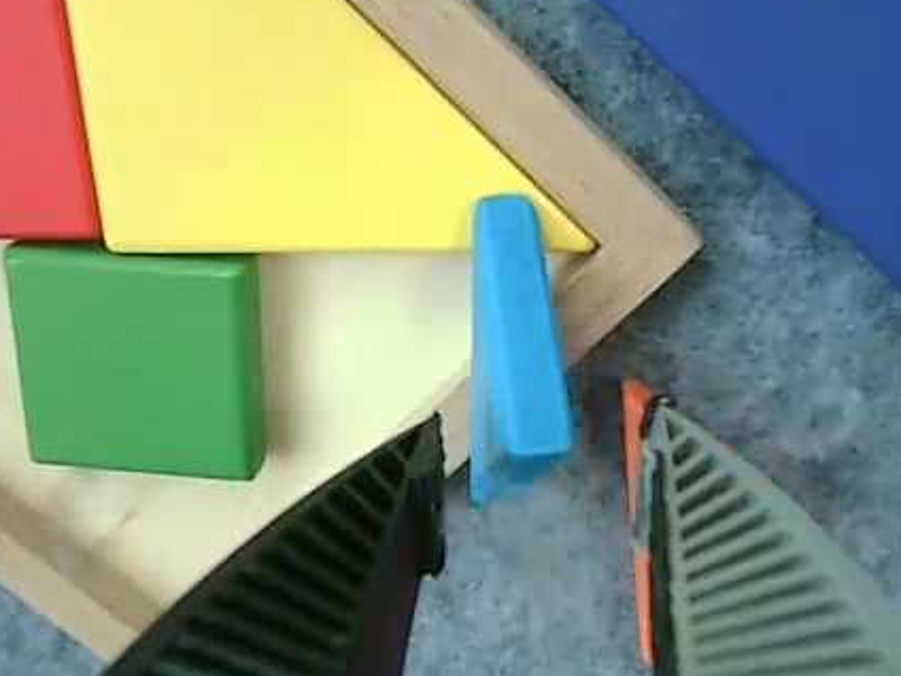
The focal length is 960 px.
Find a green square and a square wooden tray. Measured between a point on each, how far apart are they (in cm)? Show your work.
Green square: at (141, 356), depth ~ 14.3 cm
Square wooden tray: at (647, 243), depth ~ 13.0 cm
Offset in the image plane ~ 7.5 cm
Depth offset = 14.3 - 13.0 = 1.3 cm
Distance = sqrt(offset in the image plane**2 + depth offset**2) = sqrt(7.5**2 + 1.3**2) = 7.6 cm
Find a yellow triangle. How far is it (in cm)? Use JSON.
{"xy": [247, 54], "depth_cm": 12.6}
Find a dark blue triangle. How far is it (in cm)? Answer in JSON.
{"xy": [808, 54], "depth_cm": 12.0}
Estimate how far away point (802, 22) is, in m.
0.119
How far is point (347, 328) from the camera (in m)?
0.146
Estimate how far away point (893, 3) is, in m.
0.117
